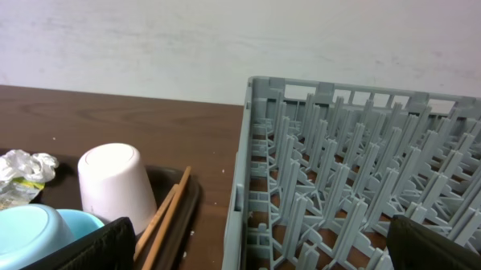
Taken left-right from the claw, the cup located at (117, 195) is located 13.5 centimeters left.
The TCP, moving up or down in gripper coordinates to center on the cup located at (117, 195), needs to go 7.9 centimeters down.
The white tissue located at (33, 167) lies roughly 34.0 centimeters from the fingertips.
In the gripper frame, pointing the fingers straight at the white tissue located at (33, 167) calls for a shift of 26.6 centimeters left and 8.3 centimeters down.
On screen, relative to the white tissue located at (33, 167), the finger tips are lower.
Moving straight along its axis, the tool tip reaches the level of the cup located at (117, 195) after 13.5 centimeters.
